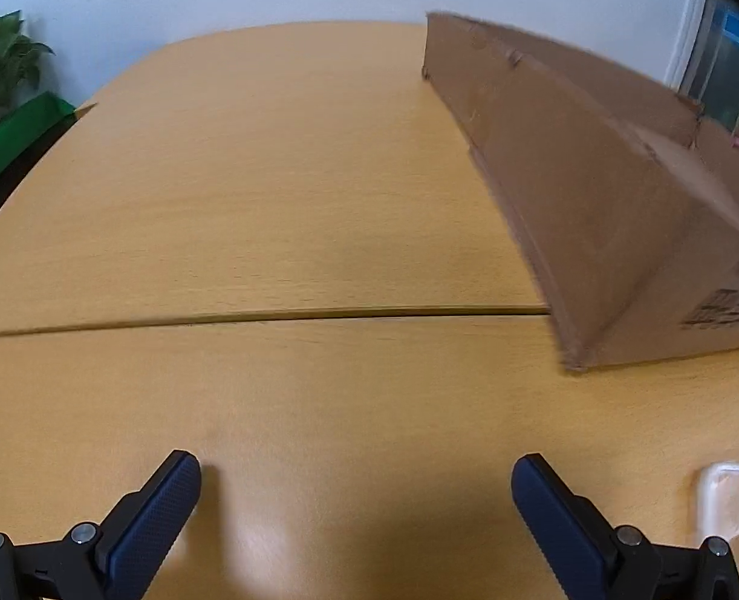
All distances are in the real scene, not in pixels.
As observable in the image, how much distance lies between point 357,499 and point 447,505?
34 mm

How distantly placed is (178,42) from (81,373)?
792mm

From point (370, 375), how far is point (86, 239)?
218 millimetres

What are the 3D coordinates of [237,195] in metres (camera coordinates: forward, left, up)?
(0.226, 0.085, 0.070)

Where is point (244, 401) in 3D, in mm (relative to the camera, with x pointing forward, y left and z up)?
(142, 51, -41)

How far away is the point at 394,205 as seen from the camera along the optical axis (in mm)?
219

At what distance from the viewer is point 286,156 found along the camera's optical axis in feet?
0.84

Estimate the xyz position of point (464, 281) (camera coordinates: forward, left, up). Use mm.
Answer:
(183, -48, 10)

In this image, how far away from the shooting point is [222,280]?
0.590ft

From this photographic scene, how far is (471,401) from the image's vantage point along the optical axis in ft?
0.48

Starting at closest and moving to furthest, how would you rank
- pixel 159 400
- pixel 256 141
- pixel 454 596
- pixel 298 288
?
pixel 454 596, pixel 159 400, pixel 298 288, pixel 256 141

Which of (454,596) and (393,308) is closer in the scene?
(454,596)

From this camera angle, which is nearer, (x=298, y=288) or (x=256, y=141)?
(x=298, y=288)

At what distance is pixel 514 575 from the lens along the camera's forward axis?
102 mm

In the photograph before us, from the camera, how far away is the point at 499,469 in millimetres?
129

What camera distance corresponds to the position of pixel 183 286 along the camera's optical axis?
177 mm

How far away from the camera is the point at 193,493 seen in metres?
0.10

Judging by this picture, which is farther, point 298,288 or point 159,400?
point 298,288

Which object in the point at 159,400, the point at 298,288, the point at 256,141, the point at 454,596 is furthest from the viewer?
the point at 256,141

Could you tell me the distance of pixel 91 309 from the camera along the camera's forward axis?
0.17m

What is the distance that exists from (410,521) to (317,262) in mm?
130

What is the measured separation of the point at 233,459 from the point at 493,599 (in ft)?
0.37

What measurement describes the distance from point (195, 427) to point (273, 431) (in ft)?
0.11
